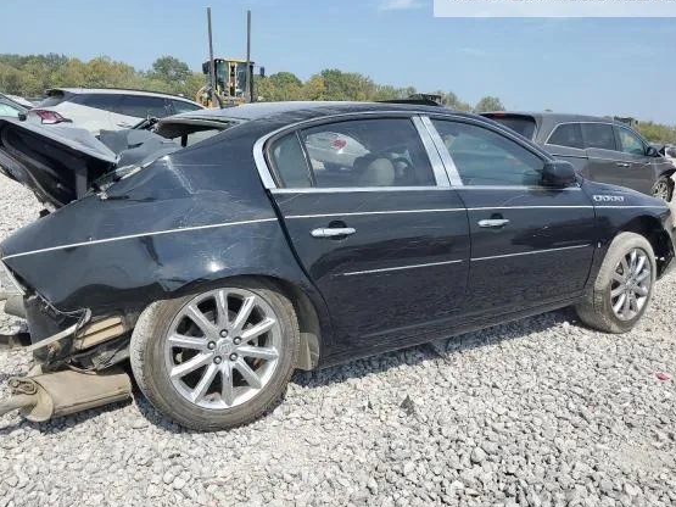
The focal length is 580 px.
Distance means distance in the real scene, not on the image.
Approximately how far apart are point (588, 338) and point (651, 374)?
587 mm

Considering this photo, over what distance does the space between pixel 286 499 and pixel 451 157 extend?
82.6 inches

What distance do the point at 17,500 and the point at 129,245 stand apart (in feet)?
3.67

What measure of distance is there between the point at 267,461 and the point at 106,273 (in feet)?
3.65

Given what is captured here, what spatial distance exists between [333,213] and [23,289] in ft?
4.94

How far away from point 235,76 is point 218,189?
20.0 meters

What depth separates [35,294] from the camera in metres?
2.64

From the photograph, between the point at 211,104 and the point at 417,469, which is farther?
the point at 211,104

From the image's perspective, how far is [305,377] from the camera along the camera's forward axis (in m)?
3.47

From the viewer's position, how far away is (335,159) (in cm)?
310

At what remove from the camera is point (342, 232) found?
9.61 feet

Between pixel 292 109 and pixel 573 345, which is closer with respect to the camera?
pixel 292 109

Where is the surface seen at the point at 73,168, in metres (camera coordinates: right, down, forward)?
(-1.29, -0.41, 2.81)

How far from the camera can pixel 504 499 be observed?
2.48 metres

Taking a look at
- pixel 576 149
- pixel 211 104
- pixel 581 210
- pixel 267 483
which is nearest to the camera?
pixel 267 483

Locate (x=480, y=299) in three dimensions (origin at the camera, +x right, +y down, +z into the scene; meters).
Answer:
(0.86, 0.28, 3.53)

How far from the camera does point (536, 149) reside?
3.99 meters

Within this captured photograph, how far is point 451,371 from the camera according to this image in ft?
11.8

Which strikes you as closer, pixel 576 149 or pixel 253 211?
pixel 253 211

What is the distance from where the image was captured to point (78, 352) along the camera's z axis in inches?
103

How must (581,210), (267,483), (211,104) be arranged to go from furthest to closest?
1. (211,104)
2. (581,210)
3. (267,483)

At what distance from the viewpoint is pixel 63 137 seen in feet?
9.12

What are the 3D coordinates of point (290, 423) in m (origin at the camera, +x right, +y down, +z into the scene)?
(-0.24, 0.87, 2.99)
